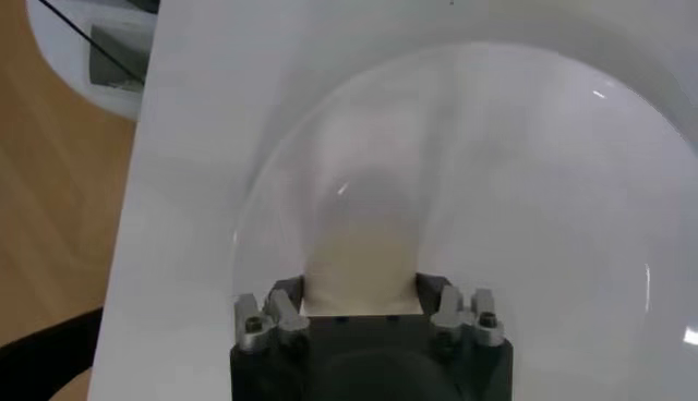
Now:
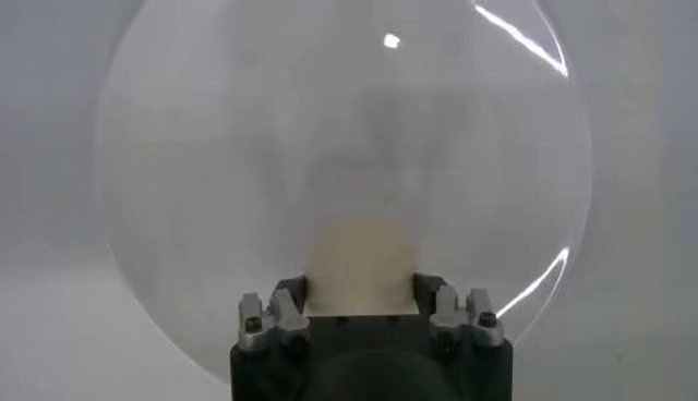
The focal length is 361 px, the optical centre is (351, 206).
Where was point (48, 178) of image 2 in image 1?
[183, 229]
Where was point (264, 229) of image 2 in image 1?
hidden
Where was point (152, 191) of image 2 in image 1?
[273, 273]
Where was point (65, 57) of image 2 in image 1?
[226, 123]
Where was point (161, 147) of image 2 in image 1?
[292, 234]
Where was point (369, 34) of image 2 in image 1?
[517, 172]
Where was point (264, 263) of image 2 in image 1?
hidden
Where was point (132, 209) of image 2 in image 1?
[253, 287]
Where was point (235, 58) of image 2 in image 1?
[381, 165]
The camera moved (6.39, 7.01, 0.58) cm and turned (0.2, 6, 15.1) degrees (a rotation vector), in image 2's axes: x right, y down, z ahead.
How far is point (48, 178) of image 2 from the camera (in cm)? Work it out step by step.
In image 1: (183, 229)
Lens distortion: small
Without the rotation = (183, 229) rotated by (-0.2, -6, -15.1) degrees = (148, 282)
Disparity in y = 282 - 178 = 104 px
Pixels from centre = 282 - 206 = 76 px
Depth = (focal length * move down - pixels from centre * move ahead) / disparity = (361 * 7.01 - 76 * 0.58) / 104 = (2530.61 - 44.08) / 104 = 2486.53 / 104 = 23.9 cm
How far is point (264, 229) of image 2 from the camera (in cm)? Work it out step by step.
In image 1: hidden, so can't triangulate
Depth ~ 24.2 cm
